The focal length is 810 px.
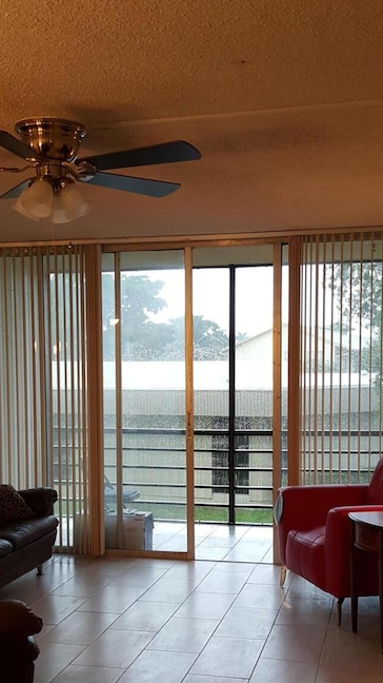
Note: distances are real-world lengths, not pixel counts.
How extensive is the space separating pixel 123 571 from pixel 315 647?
2.09 meters

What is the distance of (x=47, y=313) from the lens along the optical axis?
669 centimetres

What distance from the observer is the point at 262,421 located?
7.62 meters

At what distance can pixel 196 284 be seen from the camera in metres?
6.53

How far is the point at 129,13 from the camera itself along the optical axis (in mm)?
2408

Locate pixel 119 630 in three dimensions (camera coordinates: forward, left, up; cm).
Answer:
(447, 41, -164)

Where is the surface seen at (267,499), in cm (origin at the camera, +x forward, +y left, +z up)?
(775, -74, -152)

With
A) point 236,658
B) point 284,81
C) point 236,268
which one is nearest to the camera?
point 284,81

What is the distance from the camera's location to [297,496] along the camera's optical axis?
5.33 metres

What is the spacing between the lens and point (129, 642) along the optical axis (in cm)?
426

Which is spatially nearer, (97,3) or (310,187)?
(97,3)

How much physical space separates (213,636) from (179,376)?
8.28 ft

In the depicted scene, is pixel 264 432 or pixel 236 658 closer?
pixel 236 658

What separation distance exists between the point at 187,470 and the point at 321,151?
128 inches

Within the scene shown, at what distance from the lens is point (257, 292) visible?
24.0ft

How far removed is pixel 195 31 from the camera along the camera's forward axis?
8.30ft

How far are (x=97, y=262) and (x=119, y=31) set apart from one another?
13.4 ft

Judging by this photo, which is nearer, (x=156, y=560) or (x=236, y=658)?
(x=236, y=658)

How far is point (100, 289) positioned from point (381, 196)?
2.51 meters

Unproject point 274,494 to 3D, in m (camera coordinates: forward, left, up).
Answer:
(6.19, -0.64, -1.18)

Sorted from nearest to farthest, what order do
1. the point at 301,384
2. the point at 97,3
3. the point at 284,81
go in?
the point at 97,3, the point at 284,81, the point at 301,384

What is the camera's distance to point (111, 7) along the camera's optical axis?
2.37 m

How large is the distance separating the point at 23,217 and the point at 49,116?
92.2 inches
